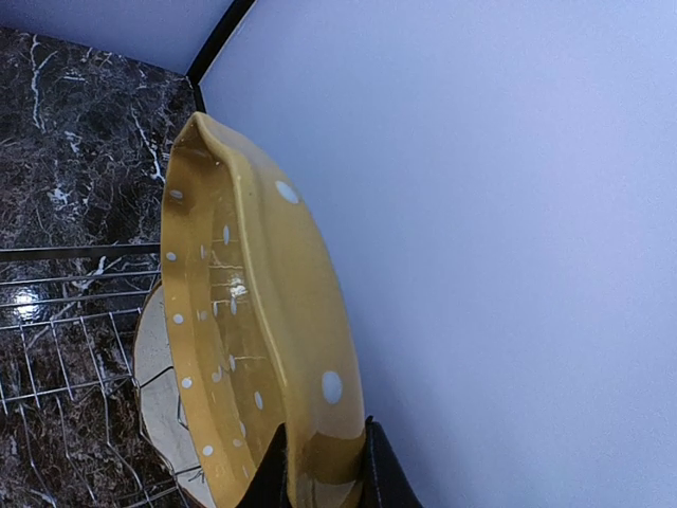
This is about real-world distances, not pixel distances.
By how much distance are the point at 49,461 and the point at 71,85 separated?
0.53 meters

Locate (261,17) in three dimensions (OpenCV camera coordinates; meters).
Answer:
(-0.128, -0.454, 0.583)

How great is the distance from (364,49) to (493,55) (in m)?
0.17

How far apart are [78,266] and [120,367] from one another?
0.387 feet

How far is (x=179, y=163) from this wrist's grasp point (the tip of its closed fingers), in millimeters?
137

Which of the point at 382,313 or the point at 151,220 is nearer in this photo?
the point at 382,313

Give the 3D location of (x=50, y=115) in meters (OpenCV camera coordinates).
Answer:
(-0.394, -0.197, 0.382)

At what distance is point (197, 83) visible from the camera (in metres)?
0.73

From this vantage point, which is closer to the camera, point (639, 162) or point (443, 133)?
point (639, 162)

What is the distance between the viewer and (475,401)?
292mm

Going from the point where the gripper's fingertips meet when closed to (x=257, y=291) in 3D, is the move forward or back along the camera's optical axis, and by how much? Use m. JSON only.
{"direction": "back", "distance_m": 0.021}

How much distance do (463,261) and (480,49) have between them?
0.22m

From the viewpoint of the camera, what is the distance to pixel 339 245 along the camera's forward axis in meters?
0.41

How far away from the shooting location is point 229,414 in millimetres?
184

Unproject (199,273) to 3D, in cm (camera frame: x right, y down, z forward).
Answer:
(-7.5, 1.1, 20.1)

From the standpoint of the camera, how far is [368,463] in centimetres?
6.7

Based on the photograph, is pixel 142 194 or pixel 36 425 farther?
pixel 142 194

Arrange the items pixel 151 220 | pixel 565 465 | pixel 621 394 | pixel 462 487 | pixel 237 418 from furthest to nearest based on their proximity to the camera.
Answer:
pixel 151 220, pixel 462 487, pixel 565 465, pixel 621 394, pixel 237 418

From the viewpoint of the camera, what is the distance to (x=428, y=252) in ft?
1.11

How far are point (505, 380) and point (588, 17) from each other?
0.35m

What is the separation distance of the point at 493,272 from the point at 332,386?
264mm

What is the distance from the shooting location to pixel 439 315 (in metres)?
0.33

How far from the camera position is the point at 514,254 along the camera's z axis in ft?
0.93

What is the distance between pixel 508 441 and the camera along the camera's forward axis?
0.27m

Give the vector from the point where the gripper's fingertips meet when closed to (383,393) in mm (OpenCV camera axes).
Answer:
(57, 92, 265)

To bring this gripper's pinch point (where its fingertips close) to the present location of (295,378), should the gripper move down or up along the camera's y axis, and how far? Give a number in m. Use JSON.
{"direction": "up", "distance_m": 0.028}

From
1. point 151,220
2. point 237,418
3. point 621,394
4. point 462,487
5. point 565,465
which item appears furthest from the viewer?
point 151,220
